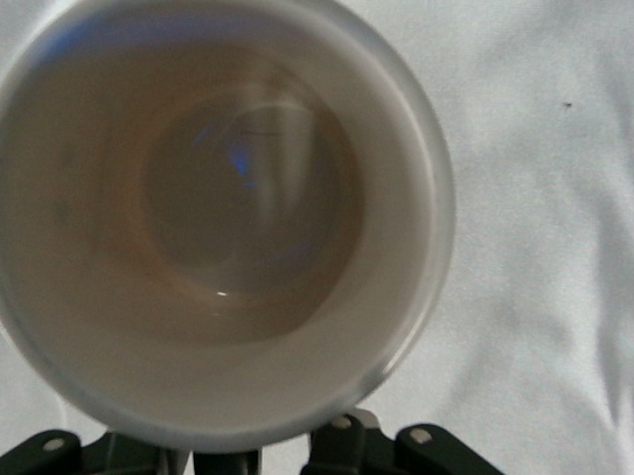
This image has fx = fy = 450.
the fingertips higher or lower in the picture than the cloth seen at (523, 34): lower
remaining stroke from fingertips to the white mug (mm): 9
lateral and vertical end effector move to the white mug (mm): left: 14 and up: 69
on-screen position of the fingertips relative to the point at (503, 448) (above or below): above
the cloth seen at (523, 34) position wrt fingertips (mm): right: 102, up: 128 and forward: 17
